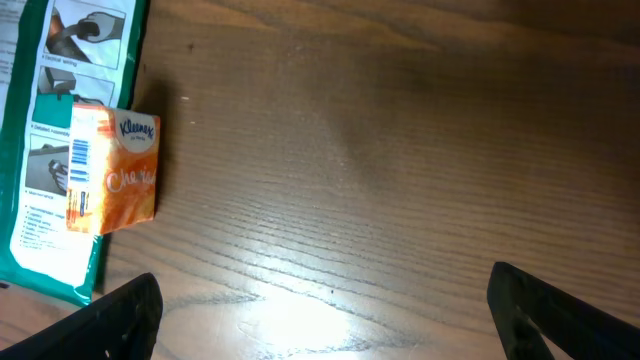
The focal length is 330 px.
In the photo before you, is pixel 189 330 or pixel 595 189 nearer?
pixel 595 189

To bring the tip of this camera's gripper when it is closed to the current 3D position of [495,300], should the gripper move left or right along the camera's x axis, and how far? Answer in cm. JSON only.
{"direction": "right", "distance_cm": 5.1}

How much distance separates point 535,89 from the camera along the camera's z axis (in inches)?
7.41

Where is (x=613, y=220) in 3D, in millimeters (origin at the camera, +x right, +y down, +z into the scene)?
(171, 24, 185)

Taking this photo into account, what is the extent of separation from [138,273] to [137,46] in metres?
0.163

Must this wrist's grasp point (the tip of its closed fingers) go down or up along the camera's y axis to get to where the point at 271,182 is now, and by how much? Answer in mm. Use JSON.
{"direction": "up", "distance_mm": 32}

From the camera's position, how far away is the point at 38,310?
0.834ft

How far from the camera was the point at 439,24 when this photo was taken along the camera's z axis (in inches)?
7.67

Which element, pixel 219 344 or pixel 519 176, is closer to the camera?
pixel 519 176

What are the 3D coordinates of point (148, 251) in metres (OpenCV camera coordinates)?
(-0.123, 0.053, 0.236)

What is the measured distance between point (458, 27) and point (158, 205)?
23.0 centimetres

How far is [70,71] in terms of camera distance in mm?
219

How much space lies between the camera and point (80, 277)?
0.761 ft

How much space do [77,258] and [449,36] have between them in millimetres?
292

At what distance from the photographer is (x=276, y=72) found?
21.3 centimetres

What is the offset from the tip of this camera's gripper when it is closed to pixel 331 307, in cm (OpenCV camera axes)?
(1.0, 5.1, 12.1)

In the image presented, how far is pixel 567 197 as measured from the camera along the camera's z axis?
0.188 m

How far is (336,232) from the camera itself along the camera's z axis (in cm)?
21.2

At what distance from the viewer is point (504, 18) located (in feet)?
0.619

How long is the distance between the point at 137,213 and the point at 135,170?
3.0 cm

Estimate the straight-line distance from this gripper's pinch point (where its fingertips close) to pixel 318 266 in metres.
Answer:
0.123

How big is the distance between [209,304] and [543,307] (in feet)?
0.695

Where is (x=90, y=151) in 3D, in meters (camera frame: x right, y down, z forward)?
(-0.127, -0.015, 0.180)

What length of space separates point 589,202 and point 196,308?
0.858 ft
